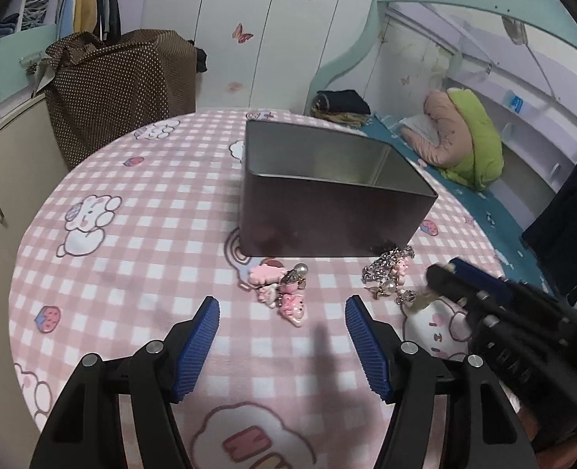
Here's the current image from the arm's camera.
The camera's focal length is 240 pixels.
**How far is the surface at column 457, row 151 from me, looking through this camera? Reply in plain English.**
The depth is 107.4cm.

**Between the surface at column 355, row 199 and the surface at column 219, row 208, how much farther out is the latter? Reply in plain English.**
Estimated 5.6cm.

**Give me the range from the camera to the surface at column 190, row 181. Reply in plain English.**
22.6cm or so.

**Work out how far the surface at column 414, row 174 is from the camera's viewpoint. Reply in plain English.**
The camera is 18.6cm from the surface at column 414, row 174.

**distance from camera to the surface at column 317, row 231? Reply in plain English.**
That's 16.7cm.

